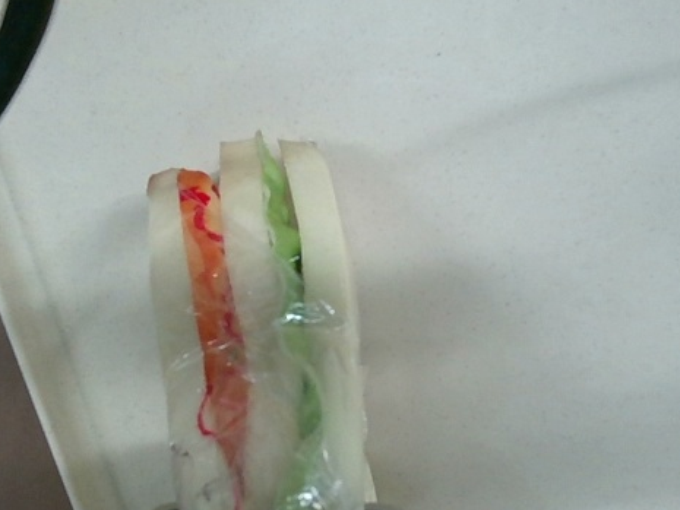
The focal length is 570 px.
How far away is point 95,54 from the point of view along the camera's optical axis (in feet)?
0.589

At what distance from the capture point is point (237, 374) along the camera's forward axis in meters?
0.119

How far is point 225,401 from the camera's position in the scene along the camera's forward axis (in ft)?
0.381

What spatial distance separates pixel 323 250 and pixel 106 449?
0.128m

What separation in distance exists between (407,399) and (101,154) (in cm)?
12.9

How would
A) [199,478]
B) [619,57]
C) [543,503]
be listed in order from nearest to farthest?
[199,478]
[619,57]
[543,503]

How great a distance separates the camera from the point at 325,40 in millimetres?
174

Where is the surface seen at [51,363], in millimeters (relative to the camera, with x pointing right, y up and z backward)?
(-101, -38, -194)

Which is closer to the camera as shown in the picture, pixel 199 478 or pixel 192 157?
pixel 199 478

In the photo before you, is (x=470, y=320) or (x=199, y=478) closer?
(x=199, y=478)

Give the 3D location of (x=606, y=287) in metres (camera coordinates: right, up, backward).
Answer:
(0.083, -0.010, -0.178)

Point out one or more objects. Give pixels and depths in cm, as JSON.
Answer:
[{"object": "sandwich", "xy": [258, 390], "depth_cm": 11.7}, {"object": "tray", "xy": [562, 230], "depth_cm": 17.6}]

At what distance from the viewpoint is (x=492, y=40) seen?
6.70 inches

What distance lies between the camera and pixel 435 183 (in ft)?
0.582

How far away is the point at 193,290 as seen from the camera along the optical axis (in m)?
0.125

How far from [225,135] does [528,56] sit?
0.306ft

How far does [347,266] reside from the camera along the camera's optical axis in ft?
0.438

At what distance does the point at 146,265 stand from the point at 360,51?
0.316ft
